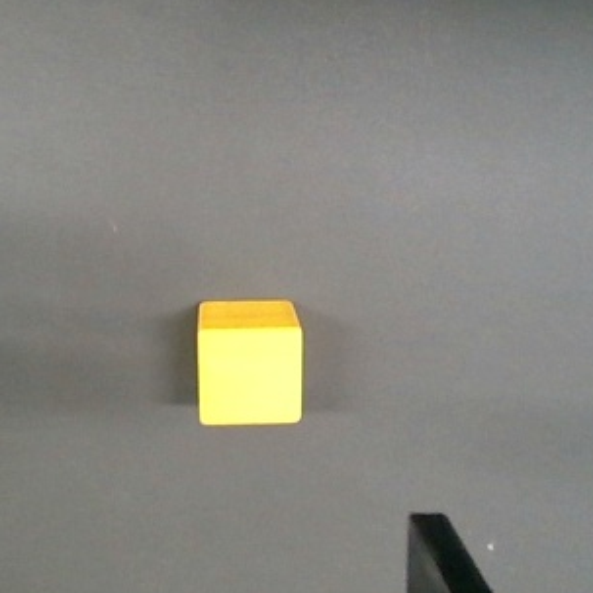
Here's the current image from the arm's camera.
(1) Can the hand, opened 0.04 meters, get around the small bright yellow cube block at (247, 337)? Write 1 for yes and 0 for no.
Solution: 0
